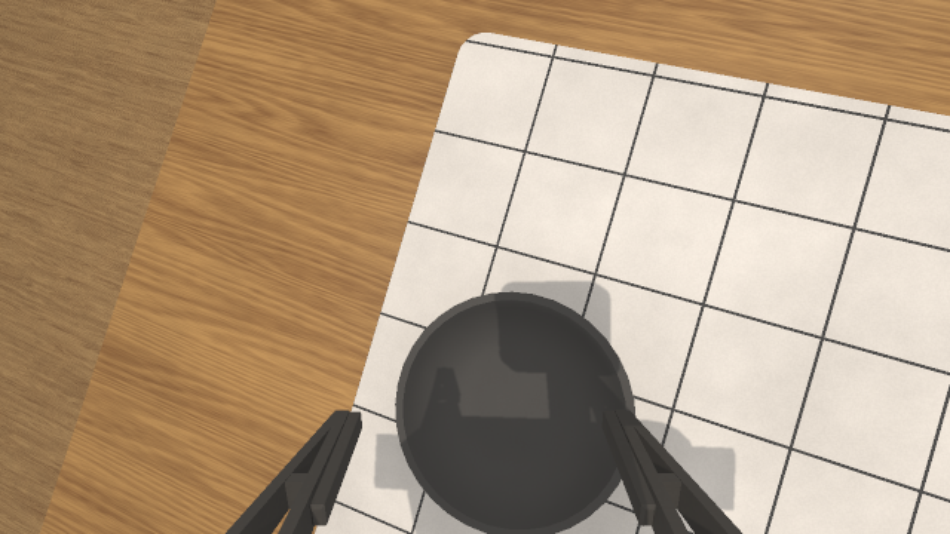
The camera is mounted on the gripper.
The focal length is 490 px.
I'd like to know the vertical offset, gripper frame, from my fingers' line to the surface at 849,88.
66 mm up

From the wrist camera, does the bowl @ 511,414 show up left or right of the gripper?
right

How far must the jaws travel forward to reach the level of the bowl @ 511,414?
84 mm

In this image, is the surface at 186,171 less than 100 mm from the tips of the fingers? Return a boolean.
false

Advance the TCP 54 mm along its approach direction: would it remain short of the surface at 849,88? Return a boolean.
true

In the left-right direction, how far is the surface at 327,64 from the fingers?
73 mm left

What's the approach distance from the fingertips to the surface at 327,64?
165 mm

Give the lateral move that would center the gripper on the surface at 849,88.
139 mm right

